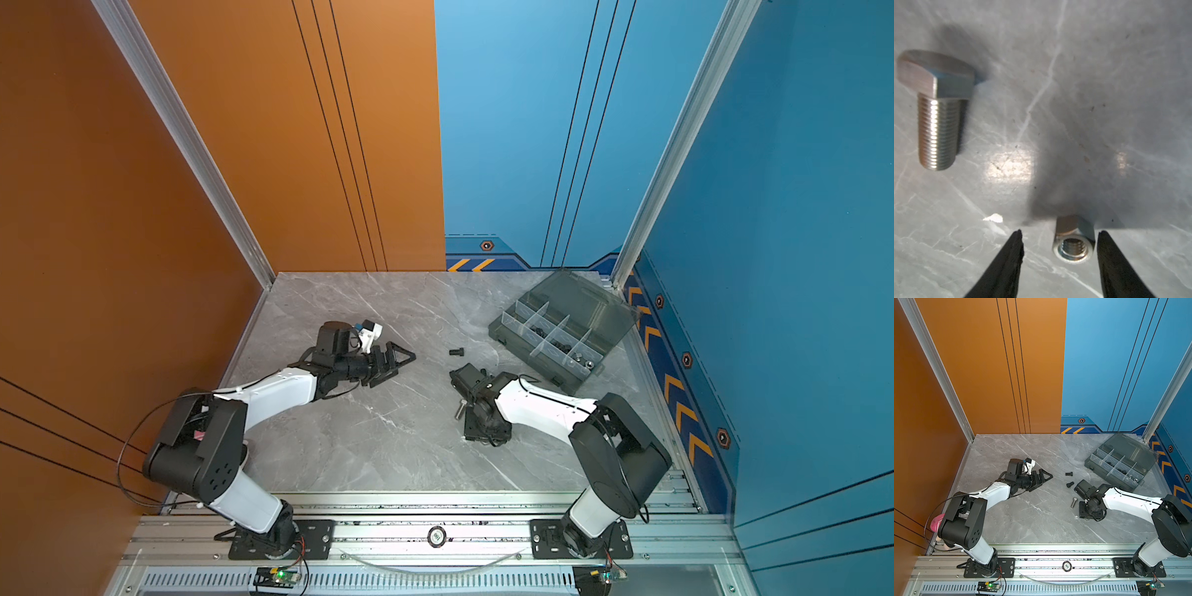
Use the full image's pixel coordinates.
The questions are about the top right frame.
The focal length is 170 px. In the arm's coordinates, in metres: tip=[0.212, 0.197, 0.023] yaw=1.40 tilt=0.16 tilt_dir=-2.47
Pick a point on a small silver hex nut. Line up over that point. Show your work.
Small silver hex nut: pixel (1071, 244)
Going straight down, the gripper lands at: (1058, 238)
Offset right in the picture ≈ 0.007 m
Offset up in the picture ≈ -0.008 m
Picture right, in the arm's axes = (cos(yaw), sin(yaw)) = (cos(1.40), sin(1.40)) = (0.170, 0.985)
Picture up, in the arm's axes = (-sin(yaw), cos(yaw)) = (-0.985, 0.170)
Move = offset right × picture right + offset up × picture up = 0.007 × (0.170, 0.985) + (-0.008) × (-0.985, 0.170) = (0.009, 0.006) m
Goal = tip + move = (0.212, 0.197) + (0.009, 0.006) = (0.221, 0.203) m
Distance to move = √(0.009² + 0.006²) = 0.011 m
Lined up before the move (within 0.02 m)? 0.011 < 0.02, so yes
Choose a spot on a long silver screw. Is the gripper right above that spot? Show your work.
Long silver screw: pixel (938, 111)
Going straight down, the gripper lands at: (1058, 238)
Offset right in the picture ≈ -0.049 m
Offset up in the picture ≈ 0.068 m
Picture right, in the arm's axes = (cos(yaw), sin(yaw)) = (cos(1.40), sin(1.40)) = (0.170, 0.985)
Picture up, in the arm's axes = (-sin(yaw), cos(yaw)) = (-0.985, 0.170)
Move = offset right × picture right + offset up × picture up = -0.049 × (0.170, 0.985) + 0.068 × (-0.985, 0.170) = (-0.075, -0.037) m
Goal = tip + move = (0.212, 0.197) + (-0.075, -0.037) = (0.137, 0.160) m
Distance to move = √((-0.075)² + (-0.037)²) = 0.084 m
Lined up (within 0.02 m)? 0.084 ≥ 0.02, so no
